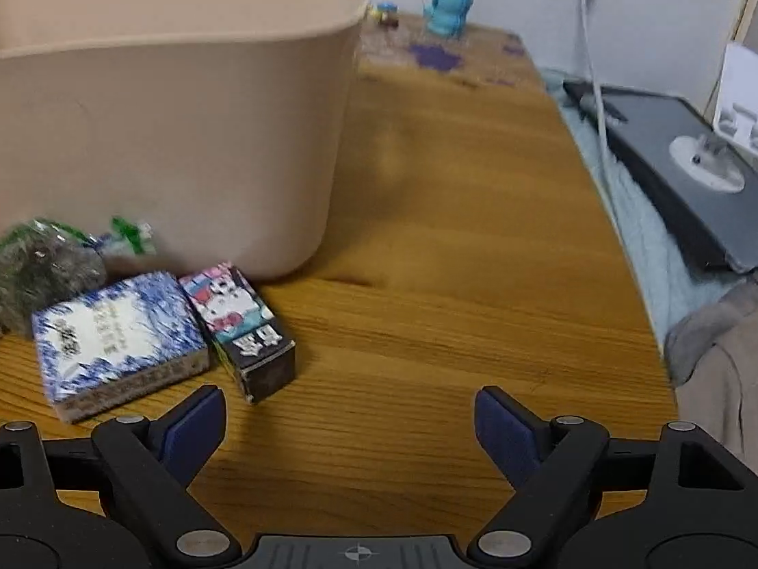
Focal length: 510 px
Which way along the image's horizontal axis does the blue-white box at (115, 344) need to go to meet the small cartoon box at (256, 347)? Pick left or right.
(A) left
(B) right
B
Is the small cartoon box at (256, 347) too wide for gripper fingers that max out at 50 mm?
(A) Yes
(B) No
B
